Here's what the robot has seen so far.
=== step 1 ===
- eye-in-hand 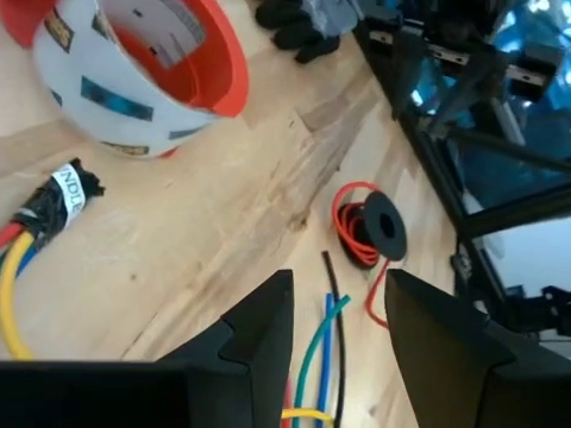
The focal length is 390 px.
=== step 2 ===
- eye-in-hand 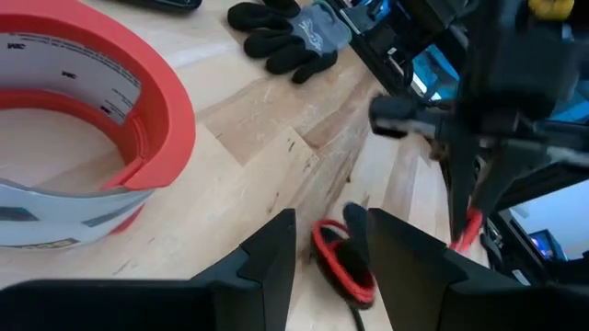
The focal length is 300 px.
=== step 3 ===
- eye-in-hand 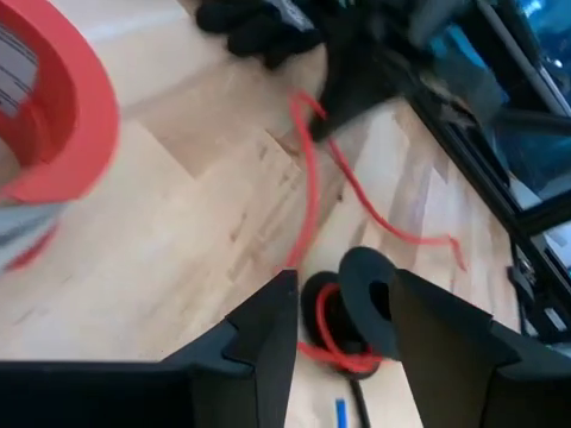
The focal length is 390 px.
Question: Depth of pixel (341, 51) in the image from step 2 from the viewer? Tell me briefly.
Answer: It's 18.3 inches away.

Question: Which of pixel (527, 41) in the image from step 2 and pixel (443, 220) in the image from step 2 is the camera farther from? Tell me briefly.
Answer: Pixel (443, 220) in the image from step 2 is more distant.

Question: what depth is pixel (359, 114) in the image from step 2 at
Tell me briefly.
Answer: Its depth is about 15.6 inches.

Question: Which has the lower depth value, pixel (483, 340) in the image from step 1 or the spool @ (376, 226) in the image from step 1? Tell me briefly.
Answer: That would be pixel (483, 340) in the image from step 1.

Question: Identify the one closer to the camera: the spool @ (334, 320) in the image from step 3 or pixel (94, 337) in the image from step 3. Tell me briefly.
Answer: Looks like pixel (94, 337) in the image from step 3.

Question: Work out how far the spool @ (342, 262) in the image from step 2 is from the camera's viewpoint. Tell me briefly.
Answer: 8.5 inches from the camera.

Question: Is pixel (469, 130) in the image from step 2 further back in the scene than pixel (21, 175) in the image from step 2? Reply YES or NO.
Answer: YES

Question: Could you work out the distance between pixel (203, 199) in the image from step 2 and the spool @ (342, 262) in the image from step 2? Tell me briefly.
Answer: 4.2 inches

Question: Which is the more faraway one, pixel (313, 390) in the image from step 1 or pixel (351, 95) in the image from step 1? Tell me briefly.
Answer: The more distant is pixel (351, 95) in the image from step 1.

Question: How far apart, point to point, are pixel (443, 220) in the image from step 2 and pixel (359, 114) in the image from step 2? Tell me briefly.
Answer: I'd say 7.5 inches.

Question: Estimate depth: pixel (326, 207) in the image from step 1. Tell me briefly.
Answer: 13.9 inches from the camera.

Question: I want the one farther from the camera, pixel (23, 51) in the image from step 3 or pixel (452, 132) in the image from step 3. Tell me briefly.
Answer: Farther: pixel (452, 132) in the image from step 3

